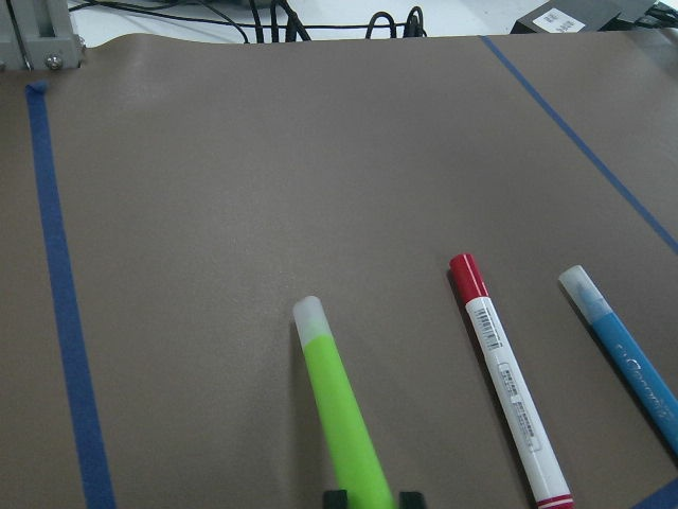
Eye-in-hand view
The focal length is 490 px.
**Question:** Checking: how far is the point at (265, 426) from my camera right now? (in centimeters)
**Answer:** 22.2 cm from the camera.

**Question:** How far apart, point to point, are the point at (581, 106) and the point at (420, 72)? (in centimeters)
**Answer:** 15.8 cm

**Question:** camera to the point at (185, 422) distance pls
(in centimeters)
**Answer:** Roughly 21.6 cm.

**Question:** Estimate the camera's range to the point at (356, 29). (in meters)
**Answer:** The point at (356, 29) sits about 0.646 m away.

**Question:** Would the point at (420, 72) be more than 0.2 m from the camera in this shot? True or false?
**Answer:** True.

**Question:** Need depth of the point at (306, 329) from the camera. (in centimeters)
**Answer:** The camera is 23.2 cm from the point at (306, 329).

